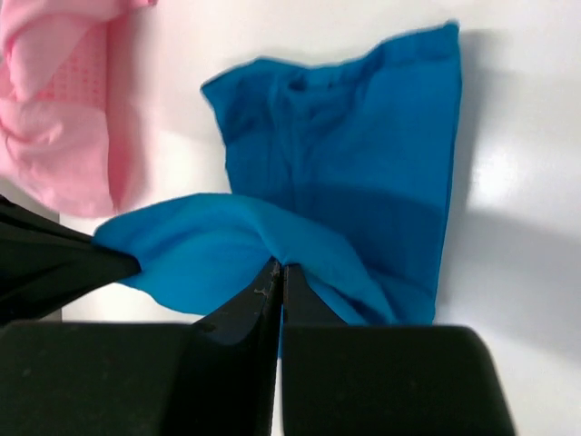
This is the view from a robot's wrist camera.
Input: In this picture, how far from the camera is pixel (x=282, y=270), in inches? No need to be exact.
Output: 5 in
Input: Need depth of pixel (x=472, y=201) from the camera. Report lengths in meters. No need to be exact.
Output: 0.23 m
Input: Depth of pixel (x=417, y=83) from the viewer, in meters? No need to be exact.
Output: 0.22 m
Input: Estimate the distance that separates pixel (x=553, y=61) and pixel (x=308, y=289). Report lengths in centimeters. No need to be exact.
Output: 20 cm
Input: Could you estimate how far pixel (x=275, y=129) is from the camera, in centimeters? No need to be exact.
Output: 29 cm
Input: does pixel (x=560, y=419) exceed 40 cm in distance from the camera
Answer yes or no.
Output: no
